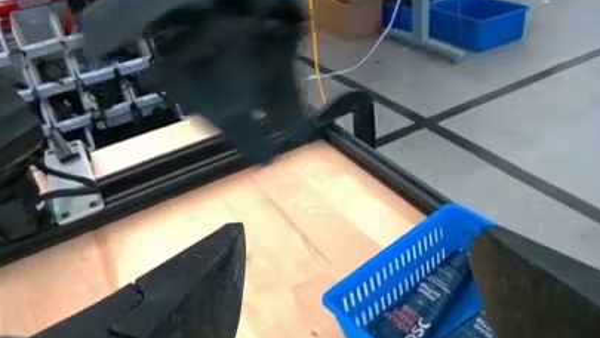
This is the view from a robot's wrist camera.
For alignment with the blue tray at (365, 292), is a left correction of the hand required? -> no
Along the approach axis only, how far from the fingertips to the blue tray at (365, 292)? Tell me briefly. -> The blue tray at (365, 292): 214 millimeters.
